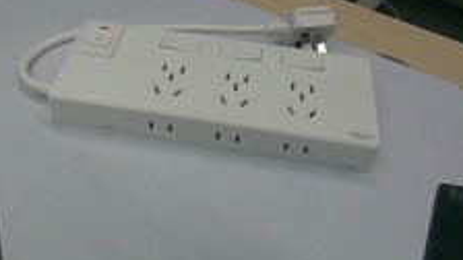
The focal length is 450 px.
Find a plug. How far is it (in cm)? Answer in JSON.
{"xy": [311, 19], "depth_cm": 33.5}
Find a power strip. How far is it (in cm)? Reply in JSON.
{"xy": [234, 95], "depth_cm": 29.5}
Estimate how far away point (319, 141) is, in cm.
27.7
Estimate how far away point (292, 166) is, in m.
0.29
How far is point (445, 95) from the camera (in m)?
0.34
